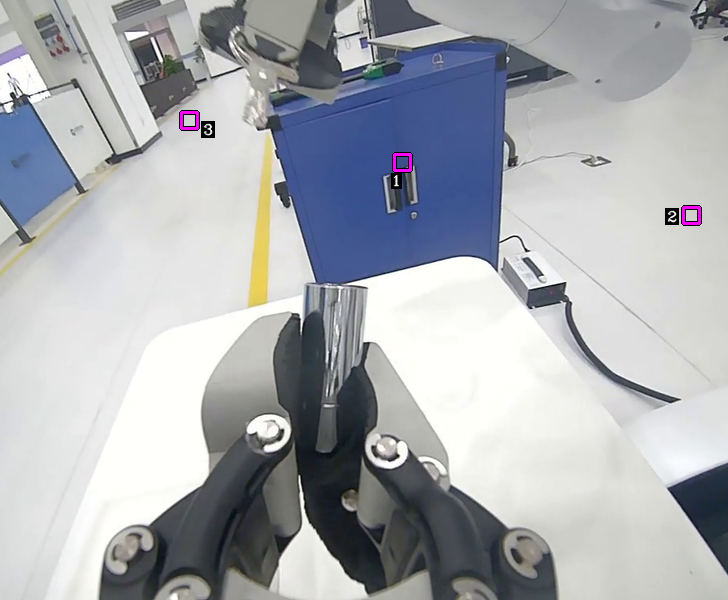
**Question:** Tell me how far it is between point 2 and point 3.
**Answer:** around 6.70 meters

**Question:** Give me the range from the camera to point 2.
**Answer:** around 1.78 meters

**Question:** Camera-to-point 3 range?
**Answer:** around 6.30 meters

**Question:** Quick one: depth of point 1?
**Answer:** around 1.13 meters

